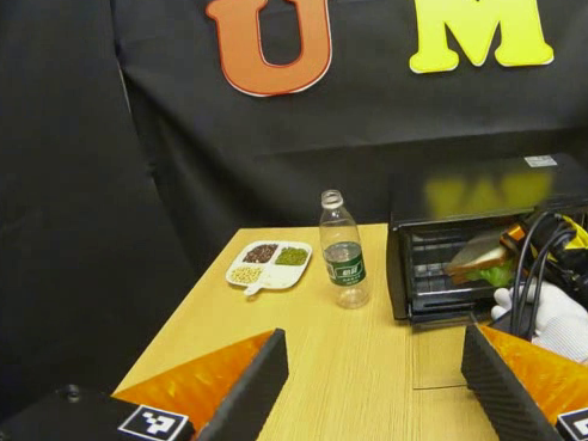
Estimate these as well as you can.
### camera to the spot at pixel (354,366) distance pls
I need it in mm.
Depth: 489 millimeters.

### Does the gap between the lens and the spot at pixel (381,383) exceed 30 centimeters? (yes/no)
Yes

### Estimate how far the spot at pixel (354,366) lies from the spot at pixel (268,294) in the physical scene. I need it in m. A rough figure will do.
Straight line: 0.24 meters.

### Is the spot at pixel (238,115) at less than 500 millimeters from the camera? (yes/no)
No

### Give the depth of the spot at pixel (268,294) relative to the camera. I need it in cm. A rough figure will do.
Around 68 centimeters.

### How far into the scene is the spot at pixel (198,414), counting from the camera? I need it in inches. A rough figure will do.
Around 4 inches.

